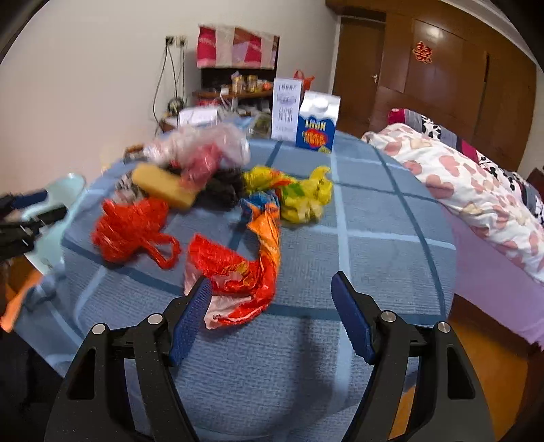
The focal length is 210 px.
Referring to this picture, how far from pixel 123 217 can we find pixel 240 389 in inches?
6.32

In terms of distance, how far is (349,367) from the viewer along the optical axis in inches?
4.20

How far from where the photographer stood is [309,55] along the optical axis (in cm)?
233.8

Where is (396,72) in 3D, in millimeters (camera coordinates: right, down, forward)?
(1843, -2168, 2014)

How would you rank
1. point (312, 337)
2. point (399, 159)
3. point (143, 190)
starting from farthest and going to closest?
point (399, 159) → point (143, 190) → point (312, 337)

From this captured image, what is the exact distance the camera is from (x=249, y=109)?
4.588 feet

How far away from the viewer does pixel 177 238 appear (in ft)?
0.648

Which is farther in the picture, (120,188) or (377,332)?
(120,188)

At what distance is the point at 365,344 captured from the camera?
60mm

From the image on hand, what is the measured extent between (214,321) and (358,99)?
405.3cm

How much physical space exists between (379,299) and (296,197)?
0.434ft

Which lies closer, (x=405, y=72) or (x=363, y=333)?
(x=363, y=333)

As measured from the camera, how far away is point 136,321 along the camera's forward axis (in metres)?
0.120

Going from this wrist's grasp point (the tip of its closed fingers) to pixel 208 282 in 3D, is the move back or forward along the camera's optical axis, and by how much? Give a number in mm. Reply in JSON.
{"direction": "back", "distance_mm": 24}

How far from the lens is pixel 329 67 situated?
292.5 cm

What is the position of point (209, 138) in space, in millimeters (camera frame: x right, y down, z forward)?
(-65, -93, 211)

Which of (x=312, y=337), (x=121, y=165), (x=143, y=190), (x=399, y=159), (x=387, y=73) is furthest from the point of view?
(x=387, y=73)

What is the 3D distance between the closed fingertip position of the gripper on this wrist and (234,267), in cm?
2.6

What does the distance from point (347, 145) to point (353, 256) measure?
31.6 centimetres

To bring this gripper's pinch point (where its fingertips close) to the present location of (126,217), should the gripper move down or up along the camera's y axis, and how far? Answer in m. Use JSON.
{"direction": "up", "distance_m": 0.042}

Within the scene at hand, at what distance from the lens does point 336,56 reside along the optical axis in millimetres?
2804

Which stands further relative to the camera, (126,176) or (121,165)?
(121,165)

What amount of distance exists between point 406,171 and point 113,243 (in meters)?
0.465

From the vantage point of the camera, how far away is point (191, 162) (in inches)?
8.26

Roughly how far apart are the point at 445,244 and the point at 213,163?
297 mm

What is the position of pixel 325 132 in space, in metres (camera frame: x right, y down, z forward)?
(0.105, -0.170, 0.358)

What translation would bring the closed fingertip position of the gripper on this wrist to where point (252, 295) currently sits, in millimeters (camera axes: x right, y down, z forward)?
(-12, 10, 2)
